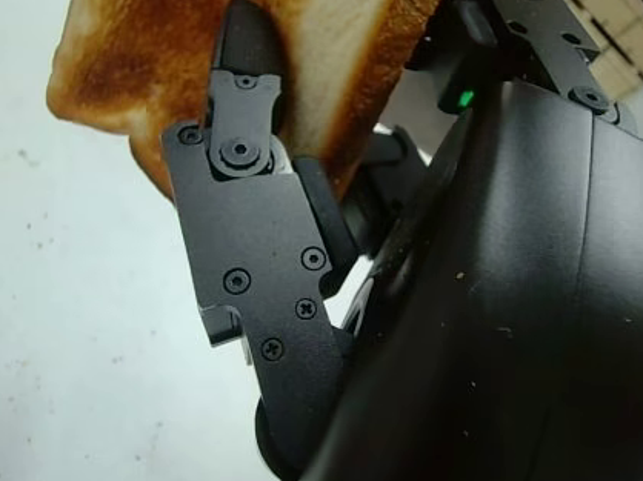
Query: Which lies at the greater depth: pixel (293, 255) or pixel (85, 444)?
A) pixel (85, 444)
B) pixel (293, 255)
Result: A)
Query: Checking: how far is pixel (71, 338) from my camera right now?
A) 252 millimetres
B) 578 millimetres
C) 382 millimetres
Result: A)
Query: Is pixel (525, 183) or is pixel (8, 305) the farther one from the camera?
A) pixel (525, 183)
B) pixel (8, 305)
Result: B)
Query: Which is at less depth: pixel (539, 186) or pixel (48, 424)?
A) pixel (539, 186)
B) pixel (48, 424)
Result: A)
